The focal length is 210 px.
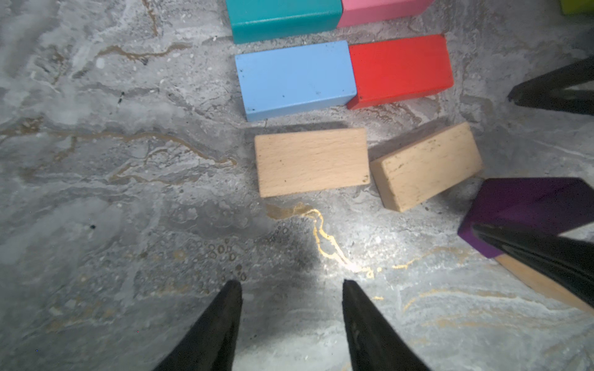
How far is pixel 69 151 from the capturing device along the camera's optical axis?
0.104 metres

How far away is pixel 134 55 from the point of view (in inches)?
4.30

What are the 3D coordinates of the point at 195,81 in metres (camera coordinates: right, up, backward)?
(-0.053, 0.048, -0.113)

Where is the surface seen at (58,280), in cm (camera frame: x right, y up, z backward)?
(-11.4, -4.8, -10.1)

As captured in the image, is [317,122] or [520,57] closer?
[317,122]

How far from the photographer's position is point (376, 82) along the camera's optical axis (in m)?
0.112

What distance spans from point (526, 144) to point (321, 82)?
152mm

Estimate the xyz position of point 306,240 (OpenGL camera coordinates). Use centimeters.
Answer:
(0.8, -3.5, -11.9)

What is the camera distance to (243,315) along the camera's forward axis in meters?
0.113

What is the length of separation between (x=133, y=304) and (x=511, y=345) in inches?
9.10

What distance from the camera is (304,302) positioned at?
11.8 cm

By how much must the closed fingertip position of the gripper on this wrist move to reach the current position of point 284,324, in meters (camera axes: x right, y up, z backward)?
(-0.005, -0.028, -0.021)

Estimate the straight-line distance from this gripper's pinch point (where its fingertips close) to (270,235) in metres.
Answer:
0.031

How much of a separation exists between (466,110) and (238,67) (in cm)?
14.6

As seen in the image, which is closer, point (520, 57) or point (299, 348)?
point (299, 348)

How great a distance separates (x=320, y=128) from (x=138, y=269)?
12.0cm

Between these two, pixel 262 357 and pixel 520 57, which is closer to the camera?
pixel 262 357

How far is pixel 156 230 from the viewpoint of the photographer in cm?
10.8

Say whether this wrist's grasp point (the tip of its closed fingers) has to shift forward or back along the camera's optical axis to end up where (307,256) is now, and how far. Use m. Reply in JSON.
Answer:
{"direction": "forward", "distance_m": 0.024}

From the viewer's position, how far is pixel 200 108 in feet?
0.371

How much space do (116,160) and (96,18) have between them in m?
0.070

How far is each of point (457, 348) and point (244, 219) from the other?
6.07 inches

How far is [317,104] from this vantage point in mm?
112

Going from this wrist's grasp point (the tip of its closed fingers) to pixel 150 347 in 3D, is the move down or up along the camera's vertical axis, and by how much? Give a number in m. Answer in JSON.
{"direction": "down", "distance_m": 0.032}

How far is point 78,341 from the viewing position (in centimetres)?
10.2
